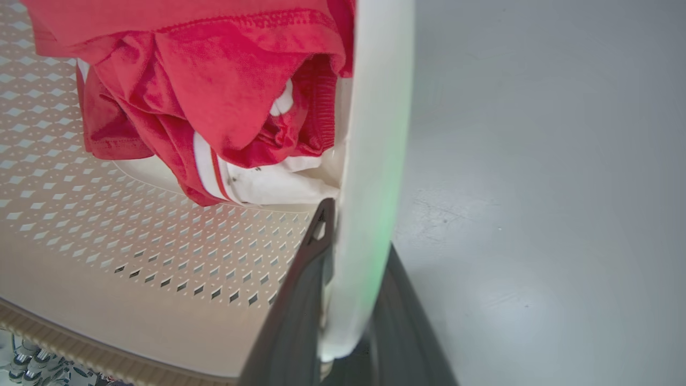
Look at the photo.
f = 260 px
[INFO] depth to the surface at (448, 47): 24.4 cm
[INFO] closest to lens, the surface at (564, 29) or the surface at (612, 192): the surface at (564, 29)
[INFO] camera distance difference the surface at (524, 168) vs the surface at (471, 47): 3.6 cm
